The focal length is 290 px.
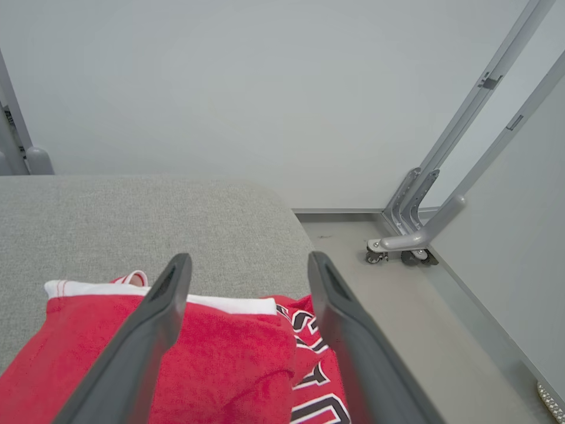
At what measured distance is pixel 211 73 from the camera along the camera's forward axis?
516 mm

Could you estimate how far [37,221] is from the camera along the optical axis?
0.832ft

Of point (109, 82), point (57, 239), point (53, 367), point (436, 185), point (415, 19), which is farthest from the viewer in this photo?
point (436, 185)

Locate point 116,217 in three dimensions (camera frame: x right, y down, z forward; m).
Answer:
(-0.172, 0.006, 0.282)

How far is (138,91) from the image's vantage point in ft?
1.64

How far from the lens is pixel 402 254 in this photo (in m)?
0.85

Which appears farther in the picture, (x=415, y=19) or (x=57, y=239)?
(x=415, y=19)

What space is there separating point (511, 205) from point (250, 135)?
569 millimetres

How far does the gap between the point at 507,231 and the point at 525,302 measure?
0.14 meters

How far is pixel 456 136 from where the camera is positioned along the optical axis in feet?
2.57

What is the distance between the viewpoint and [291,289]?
0.882 feet

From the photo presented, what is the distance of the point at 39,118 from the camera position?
1.560ft

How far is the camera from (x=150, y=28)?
44.0 centimetres

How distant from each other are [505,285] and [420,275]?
0.601 feet

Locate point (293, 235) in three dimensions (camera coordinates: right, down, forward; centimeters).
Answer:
(1.1, 2.7, 32.9)

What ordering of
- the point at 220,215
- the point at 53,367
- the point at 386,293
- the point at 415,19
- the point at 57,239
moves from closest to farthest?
the point at 53,367, the point at 57,239, the point at 220,215, the point at 415,19, the point at 386,293

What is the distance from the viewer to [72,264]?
0.23 metres

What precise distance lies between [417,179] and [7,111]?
3.205 ft

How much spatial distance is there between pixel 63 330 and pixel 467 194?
0.83 metres

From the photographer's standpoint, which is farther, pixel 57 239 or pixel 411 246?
pixel 411 246

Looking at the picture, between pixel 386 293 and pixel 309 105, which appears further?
pixel 386 293

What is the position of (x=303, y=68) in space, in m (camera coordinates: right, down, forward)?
(0.040, -0.274, 0.562)

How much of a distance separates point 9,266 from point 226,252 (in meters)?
0.19
